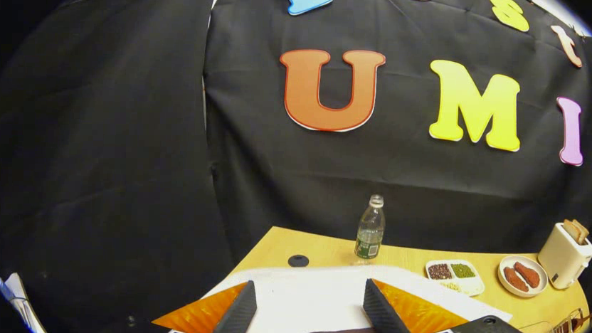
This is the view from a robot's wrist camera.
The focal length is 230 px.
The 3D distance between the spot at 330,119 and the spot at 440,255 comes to fifty-three centimetres.
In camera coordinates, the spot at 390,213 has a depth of sixty-two centimetres.
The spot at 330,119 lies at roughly sixty-one centimetres from the camera.
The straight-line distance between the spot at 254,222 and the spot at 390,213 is forty-six centimetres.
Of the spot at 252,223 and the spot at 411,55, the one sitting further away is the spot at 252,223.
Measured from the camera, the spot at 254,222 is seventy-seven centimetres away.
